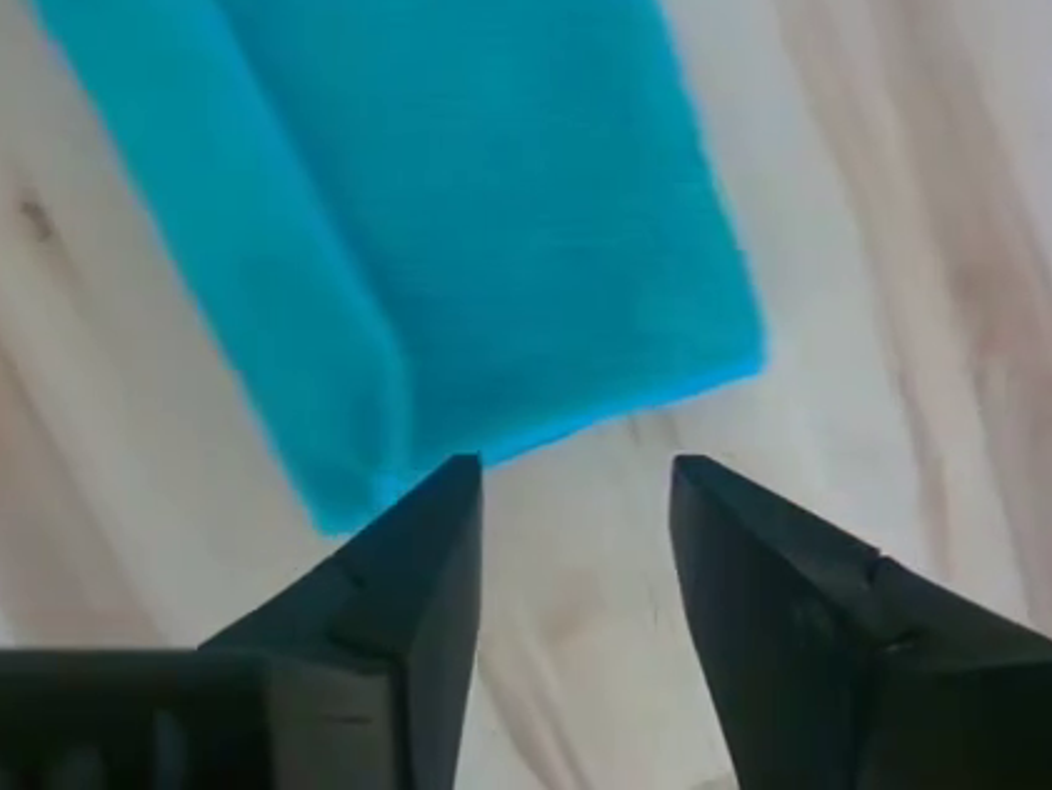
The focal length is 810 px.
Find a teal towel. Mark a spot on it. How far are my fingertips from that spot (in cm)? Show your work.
Where the fingertips would meet: at (579, 480), depth ≈ 10.9 cm
Teal towel: at (373, 61), depth ≈ 18.5 cm
Forward = object depth − fingertip depth = 18.5 − 10.9 = 7.6 cm
Right of the fingertips ≈ -4.0 cm
Down from the fingertips ≈ -8.3 cm
Distance = √(forward² + right² + down²) = √(7.6² + (-4.0)² + (-8.3)²) = 11.9 cm
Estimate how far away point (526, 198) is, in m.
0.193
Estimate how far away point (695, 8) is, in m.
0.190
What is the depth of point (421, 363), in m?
0.199
